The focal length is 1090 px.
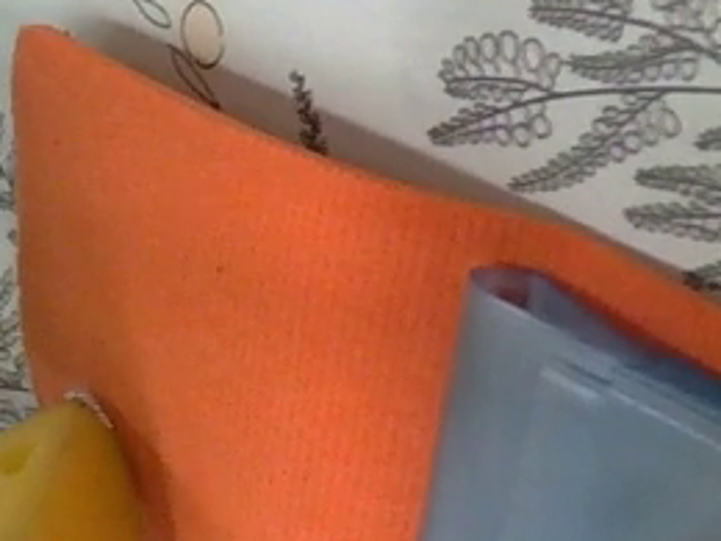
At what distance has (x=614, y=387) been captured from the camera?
8.3 cm

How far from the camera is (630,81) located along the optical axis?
8.5 centimetres

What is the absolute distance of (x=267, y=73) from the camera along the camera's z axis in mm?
117

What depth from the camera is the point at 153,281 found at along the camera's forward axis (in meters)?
0.129

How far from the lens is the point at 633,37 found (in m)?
0.084

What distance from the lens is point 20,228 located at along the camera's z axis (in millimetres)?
153

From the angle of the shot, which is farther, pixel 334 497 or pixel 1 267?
pixel 1 267

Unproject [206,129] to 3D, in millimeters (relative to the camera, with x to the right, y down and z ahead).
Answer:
(-15, -14, 116)

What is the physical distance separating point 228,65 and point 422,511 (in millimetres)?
52

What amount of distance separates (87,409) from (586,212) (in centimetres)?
8.2

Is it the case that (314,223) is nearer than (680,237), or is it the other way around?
(680,237)

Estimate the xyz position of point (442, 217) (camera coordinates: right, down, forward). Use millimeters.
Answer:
(8, -5, 97)

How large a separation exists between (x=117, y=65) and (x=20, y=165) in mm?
29

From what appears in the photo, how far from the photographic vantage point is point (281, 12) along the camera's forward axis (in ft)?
0.374

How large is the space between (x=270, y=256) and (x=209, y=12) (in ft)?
0.097

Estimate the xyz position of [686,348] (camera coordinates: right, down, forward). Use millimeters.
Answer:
(26, 6, 83)

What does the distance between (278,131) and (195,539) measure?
0.173 ft

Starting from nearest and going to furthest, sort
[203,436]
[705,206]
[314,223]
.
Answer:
[705,206]
[314,223]
[203,436]

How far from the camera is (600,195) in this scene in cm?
8.9

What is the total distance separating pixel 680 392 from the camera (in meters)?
0.080

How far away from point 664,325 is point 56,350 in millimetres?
95

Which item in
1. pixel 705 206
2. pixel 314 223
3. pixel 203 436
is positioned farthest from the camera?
pixel 203 436

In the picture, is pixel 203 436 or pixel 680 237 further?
pixel 203 436
